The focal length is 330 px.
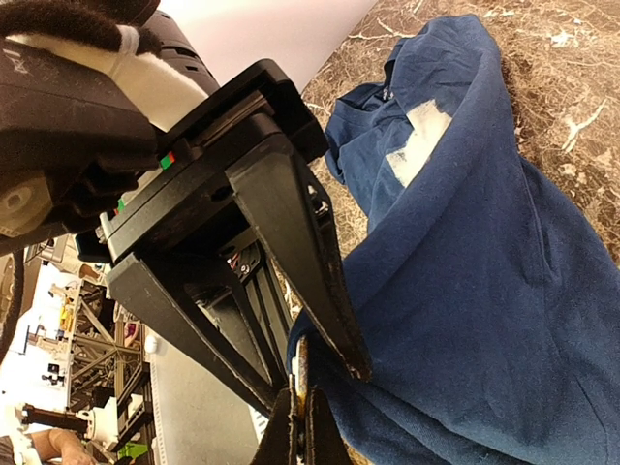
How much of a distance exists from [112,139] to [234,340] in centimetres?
10.1

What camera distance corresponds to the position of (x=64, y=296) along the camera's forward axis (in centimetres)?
293.0

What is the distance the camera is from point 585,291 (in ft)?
0.53

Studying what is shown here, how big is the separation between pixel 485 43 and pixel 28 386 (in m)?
3.60

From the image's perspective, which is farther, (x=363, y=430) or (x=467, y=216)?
(x=467, y=216)

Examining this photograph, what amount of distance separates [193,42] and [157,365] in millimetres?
701

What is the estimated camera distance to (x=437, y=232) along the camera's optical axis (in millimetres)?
177

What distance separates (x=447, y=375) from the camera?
131mm

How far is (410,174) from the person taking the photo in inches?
11.95

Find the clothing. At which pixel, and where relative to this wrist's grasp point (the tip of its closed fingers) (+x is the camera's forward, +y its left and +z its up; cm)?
(504, 291), offset (8.4, -12.6, 1.6)

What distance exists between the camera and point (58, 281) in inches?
115.59

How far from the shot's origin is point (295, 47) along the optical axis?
567 millimetres

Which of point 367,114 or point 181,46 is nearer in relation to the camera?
point 181,46

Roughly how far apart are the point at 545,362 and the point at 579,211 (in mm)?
120

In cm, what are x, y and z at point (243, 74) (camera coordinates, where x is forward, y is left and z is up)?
(9.5, 1.8, 5.0)

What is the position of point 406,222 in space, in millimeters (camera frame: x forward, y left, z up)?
(153, -50, 5)

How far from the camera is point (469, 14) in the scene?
336 mm

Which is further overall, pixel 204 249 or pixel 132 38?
pixel 204 249
